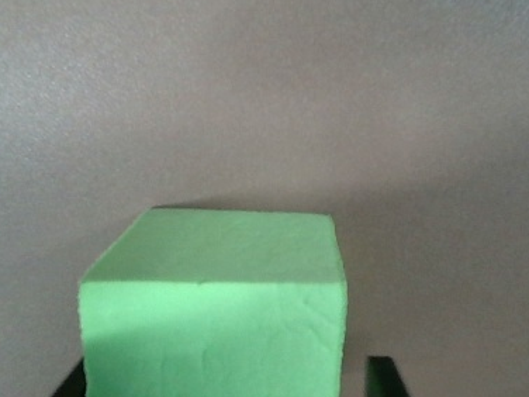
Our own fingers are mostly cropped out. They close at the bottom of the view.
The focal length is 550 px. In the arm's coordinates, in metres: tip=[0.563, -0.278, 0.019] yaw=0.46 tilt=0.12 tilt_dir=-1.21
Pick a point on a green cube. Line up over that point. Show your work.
Green cube: at (211, 385)
Spot straight below the gripper: (238, 392)
Offset right in the image ~ -0.002 m
Offset up in the image ~ 0.025 m
Image right, in the arm's axes = (cos(yaw), sin(yaw)) = (cos(0.46), sin(0.46)) = (0.896, 0.444)
Image up, in the arm's axes = (-sin(yaw), cos(yaw)) = (-0.444, 0.896)
Move = offset right * image right + offset up * image up = -0.002 * (0.896, 0.444) + 0.025 * (-0.444, 0.896) = (-0.013, 0.022) m
Goal = tip + move = (0.563, -0.278) + (-0.013, 0.022) = (0.550, -0.256) m
Length of the move = sqrt((-0.013)**2 + 0.022**2) = 0.026 m
Lined up before moving (within 0.02 m)? 0.026 >= 0.02, so no
